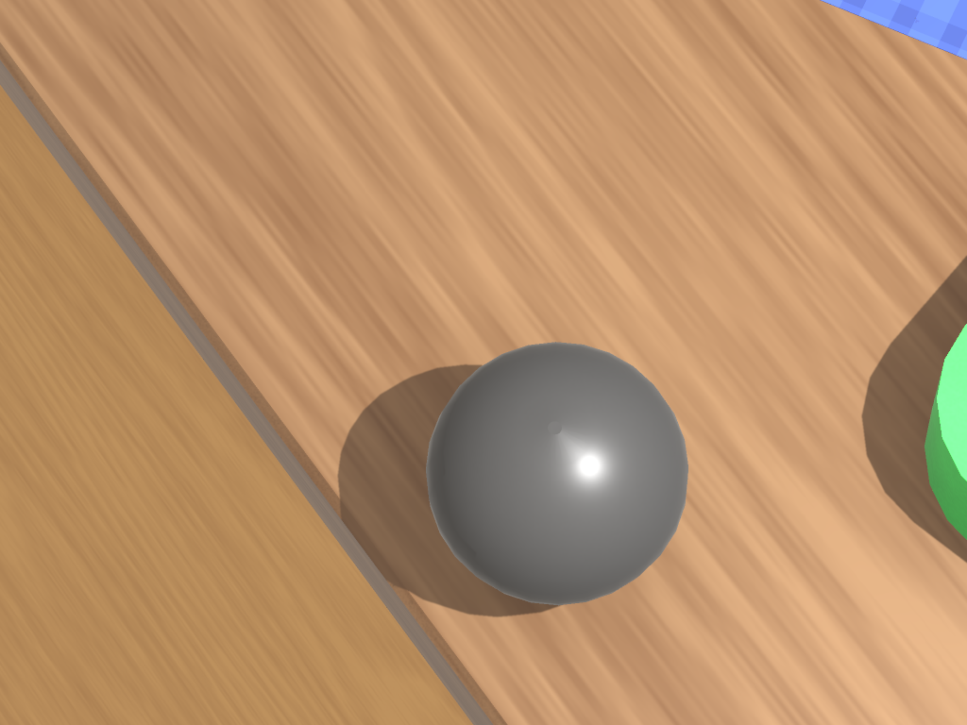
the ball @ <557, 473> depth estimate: 23.4 inches.
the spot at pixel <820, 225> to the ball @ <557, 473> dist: 4.0 inches.
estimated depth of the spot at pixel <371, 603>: 52.4 inches.
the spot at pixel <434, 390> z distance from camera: 25.7 inches.
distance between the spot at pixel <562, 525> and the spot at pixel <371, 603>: 29.2 inches.
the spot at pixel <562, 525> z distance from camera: 23.5 inches.
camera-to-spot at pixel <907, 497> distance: 25.2 inches.
